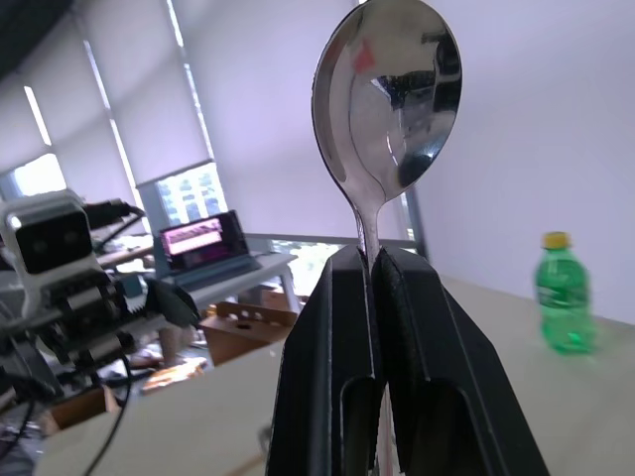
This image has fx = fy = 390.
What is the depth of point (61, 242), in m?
0.244
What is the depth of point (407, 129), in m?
0.105
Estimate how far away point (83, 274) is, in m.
0.262
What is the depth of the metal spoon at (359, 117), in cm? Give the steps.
Real span ≈ 3.9 cm
Edge pixels: (313, 94), (437, 156)
Apparent span = sqrt((437 - 313)^2 + (156 - 94)^2) = 139 px
Depth = focal length * real span / apparent span = 390 * 3.9 / 139 = 10.9 cm
